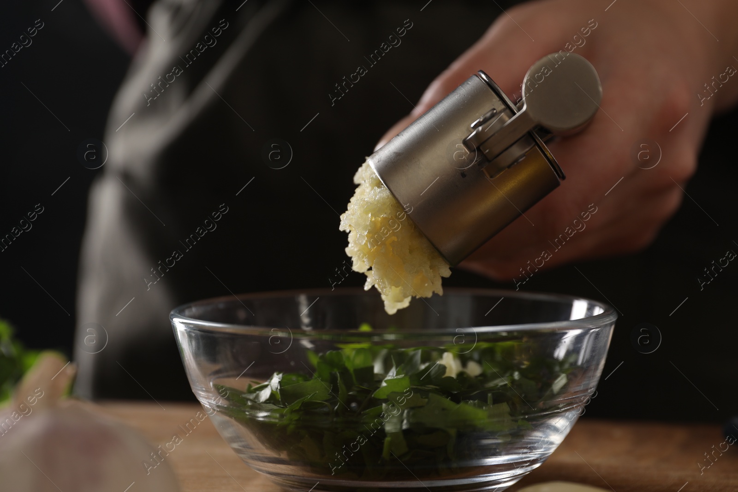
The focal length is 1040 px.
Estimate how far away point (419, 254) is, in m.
0.336
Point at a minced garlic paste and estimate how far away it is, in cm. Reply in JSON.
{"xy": [389, 245], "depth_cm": 33.3}
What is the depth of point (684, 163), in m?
0.429
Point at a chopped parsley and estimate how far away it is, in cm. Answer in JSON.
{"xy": [398, 408], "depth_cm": 30.3}
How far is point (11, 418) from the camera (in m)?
0.286
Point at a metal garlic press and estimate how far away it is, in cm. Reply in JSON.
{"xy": [485, 153], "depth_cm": 30.7}
